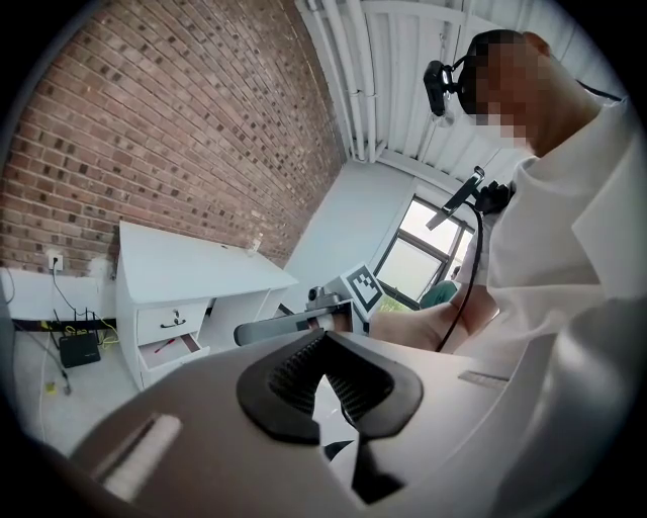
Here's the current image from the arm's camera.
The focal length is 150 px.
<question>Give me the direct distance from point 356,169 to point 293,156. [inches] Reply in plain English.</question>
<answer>A straight line from point 356,169 to point 293,156 would be 47.6in long.</answer>
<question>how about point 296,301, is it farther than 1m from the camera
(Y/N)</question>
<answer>Y.</answer>
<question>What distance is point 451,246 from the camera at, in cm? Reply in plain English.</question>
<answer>Point 451,246 sits 196.6cm from the camera.</answer>
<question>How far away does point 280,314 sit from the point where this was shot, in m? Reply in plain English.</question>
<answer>Seen from the camera, point 280,314 lies at a depth of 2.133m.</answer>
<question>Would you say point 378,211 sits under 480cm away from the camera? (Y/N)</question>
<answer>Y.</answer>
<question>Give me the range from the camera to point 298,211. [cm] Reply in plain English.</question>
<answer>The depth of point 298,211 is 188.0cm.</answer>
